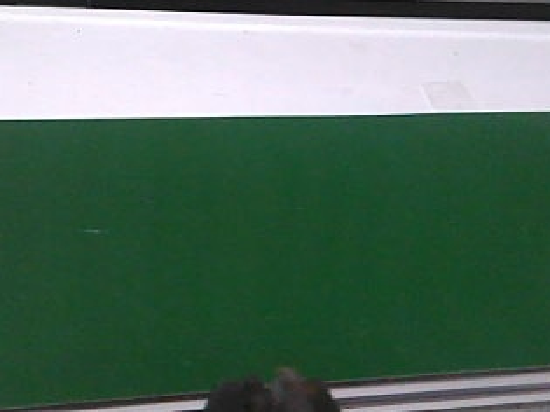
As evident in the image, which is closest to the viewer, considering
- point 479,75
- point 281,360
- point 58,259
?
point 281,360

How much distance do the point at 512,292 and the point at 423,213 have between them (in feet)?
0.17

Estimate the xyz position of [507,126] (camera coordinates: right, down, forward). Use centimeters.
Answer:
(11.5, -3.9, 42.8)

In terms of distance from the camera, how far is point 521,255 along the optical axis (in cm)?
36.3

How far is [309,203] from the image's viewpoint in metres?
0.37

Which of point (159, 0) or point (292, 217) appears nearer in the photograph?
point (292, 217)

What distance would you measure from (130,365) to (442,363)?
0.11 metres

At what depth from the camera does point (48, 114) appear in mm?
496

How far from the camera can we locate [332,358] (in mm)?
311

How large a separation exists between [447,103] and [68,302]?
1.046ft

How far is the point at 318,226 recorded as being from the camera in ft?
1.18

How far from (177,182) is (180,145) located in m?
0.02

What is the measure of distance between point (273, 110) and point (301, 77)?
0.04 meters

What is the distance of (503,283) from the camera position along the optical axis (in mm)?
350

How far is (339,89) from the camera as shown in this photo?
0.55 m

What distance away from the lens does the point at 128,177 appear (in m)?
0.37

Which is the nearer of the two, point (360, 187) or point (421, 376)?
point (421, 376)

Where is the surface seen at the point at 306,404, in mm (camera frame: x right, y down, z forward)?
(4, 24, 105)

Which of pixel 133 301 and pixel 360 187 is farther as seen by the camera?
pixel 360 187

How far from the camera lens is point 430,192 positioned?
1.264 feet

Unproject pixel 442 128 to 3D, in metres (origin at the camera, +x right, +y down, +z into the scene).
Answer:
(0.082, -0.038, 0.420)

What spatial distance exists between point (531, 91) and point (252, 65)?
18.6 centimetres

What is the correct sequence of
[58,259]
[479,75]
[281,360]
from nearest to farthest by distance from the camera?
[281,360] < [58,259] < [479,75]
